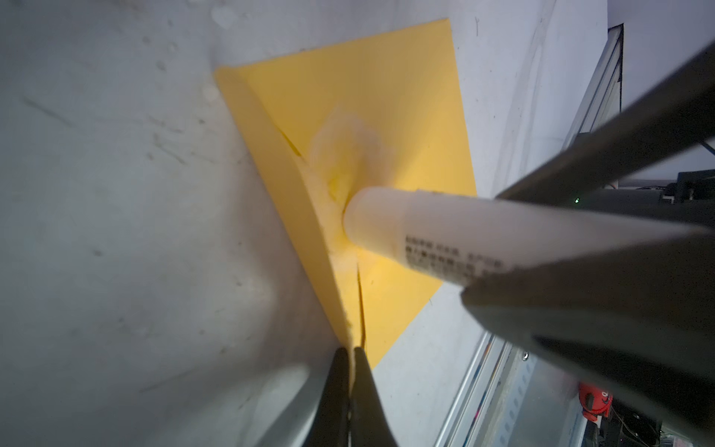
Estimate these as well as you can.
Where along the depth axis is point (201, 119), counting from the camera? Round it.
6cm.

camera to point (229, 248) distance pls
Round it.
7cm.

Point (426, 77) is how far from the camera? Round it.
11cm.

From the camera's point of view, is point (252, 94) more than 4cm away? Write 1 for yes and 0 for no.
1

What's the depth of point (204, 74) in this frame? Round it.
6cm.

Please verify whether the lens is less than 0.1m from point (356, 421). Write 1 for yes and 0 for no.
1

